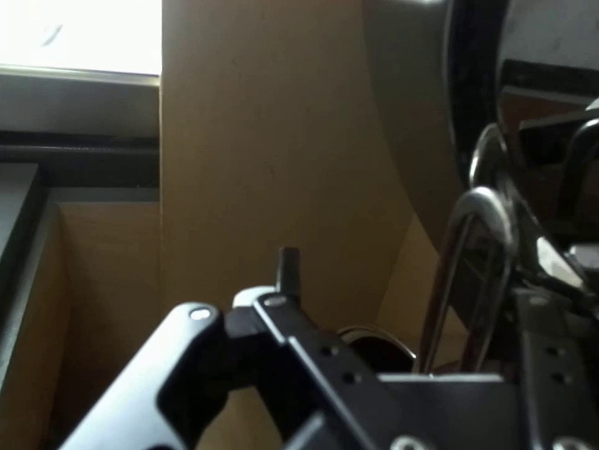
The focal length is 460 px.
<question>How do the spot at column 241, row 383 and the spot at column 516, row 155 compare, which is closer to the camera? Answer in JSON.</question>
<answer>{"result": "spot at column 241, row 383"}</answer>
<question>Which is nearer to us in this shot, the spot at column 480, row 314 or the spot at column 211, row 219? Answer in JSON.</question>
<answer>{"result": "spot at column 480, row 314"}</answer>
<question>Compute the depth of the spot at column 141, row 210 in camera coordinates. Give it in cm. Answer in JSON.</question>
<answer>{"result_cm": 32.0}</answer>
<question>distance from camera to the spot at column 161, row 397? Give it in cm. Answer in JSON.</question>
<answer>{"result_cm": 8.8}</answer>
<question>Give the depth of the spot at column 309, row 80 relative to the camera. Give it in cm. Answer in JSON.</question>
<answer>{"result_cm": 27.9}</answer>
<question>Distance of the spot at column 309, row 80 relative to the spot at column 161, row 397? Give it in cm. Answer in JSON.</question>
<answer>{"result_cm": 22.9}</answer>
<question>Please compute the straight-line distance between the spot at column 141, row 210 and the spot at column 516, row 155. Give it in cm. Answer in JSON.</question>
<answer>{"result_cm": 25.1}</answer>
